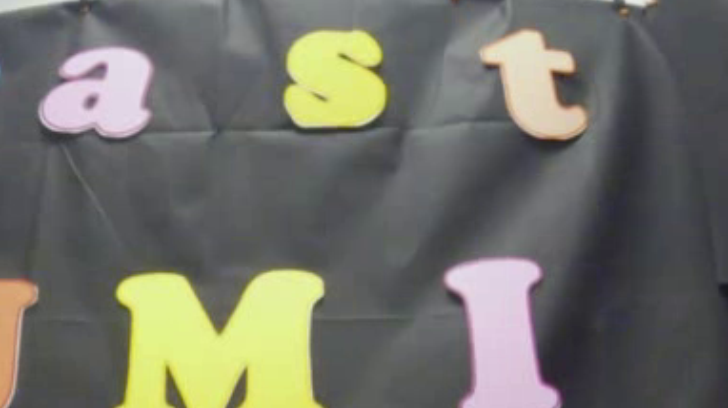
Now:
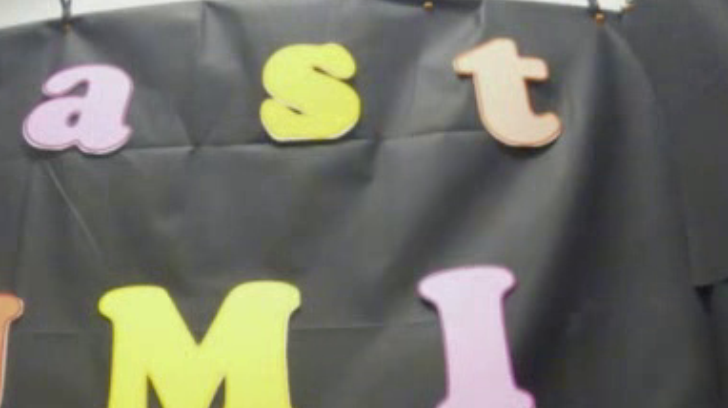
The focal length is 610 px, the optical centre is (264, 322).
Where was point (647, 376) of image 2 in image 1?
[669, 373]
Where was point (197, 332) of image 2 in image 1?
[217, 322]
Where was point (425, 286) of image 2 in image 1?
[452, 278]
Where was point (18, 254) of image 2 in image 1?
[32, 239]
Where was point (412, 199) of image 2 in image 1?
[438, 189]
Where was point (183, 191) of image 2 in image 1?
[204, 177]
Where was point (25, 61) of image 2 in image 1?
[42, 44]
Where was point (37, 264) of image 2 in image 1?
[52, 249]
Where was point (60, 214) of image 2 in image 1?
[76, 199]
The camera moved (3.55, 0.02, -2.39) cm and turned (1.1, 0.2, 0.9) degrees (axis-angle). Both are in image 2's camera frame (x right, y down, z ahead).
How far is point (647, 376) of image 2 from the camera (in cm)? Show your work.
Same point in image 1: (669, 373)
Lens distortion: too large to triangulate
Depth by eye: about 94.7 cm
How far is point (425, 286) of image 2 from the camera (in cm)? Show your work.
Same point in image 1: (452, 278)
Lens distortion: too large to triangulate
Depth by eye: about 102.3 cm
